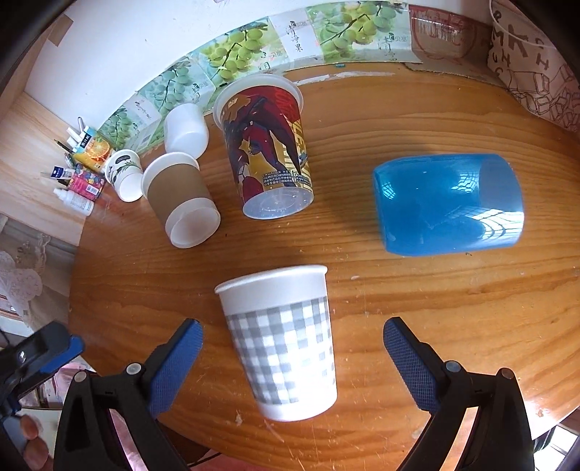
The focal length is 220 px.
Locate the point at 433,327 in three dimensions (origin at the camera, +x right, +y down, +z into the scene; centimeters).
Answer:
(10.3, 5.3, 13.5)

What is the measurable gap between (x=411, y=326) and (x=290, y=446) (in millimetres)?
141

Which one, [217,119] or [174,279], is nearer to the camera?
[217,119]

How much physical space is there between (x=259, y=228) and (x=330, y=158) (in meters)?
0.096

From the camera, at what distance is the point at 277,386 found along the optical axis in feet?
0.348

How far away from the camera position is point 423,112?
182 mm

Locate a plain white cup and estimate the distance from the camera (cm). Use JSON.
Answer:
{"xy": [186, 129], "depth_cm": 22.4}

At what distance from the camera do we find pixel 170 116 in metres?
0.240

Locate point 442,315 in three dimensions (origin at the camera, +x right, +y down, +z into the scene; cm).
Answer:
(11.0, 4.4, 13.5)

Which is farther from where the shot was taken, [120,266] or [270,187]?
[120,266]

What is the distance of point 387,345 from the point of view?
104 millimetres

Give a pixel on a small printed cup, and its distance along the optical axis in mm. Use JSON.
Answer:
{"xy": [124, 173], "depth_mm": 252}

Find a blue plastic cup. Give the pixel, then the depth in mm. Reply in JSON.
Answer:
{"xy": [450, 204], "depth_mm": 106}

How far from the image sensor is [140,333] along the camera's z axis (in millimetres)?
221

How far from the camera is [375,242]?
166 mm

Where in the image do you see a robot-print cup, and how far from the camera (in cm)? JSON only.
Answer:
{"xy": [268, 151], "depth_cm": 14.4}

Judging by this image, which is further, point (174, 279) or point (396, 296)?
point (174, 279)

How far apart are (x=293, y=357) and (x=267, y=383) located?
0.89 inches

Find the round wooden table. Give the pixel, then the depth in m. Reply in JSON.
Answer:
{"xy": [435, 326], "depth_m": 0.134}

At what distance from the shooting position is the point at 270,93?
150mm

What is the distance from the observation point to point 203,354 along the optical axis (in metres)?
0.186

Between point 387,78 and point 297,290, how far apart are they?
30.3 cm

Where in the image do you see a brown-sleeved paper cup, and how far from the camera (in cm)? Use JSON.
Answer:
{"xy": [179, 202], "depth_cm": 17.2}
